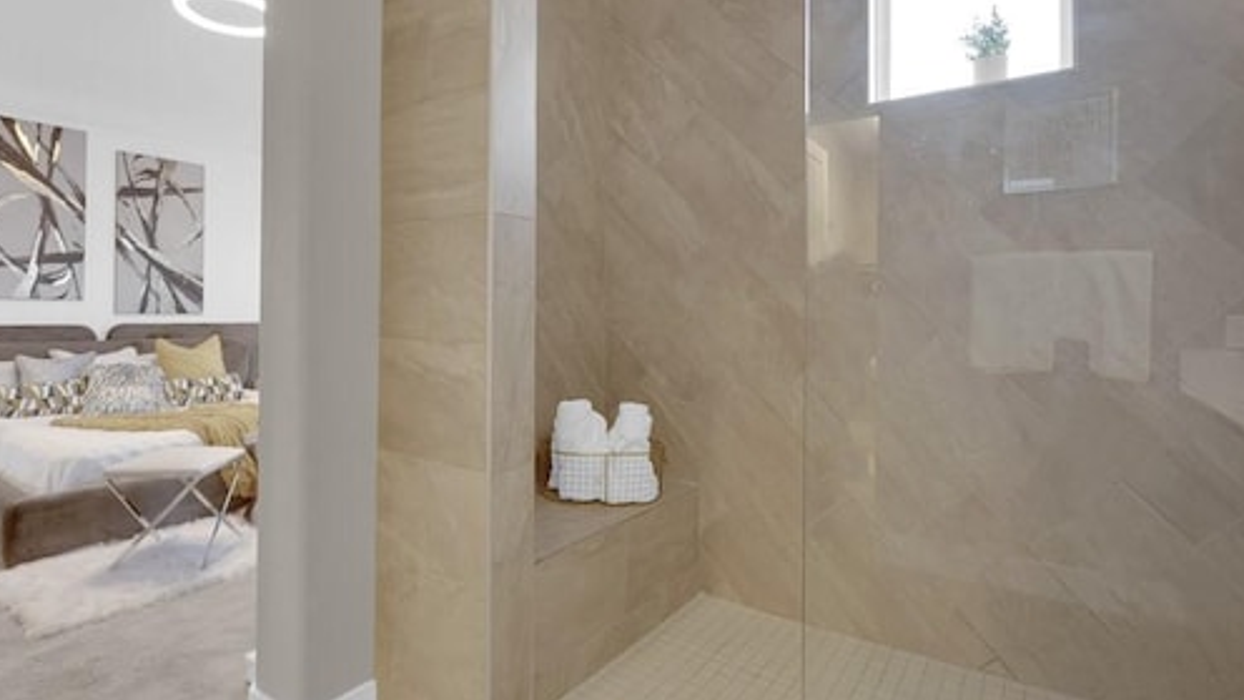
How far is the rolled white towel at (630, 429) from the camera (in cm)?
249.0
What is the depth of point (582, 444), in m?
2.451
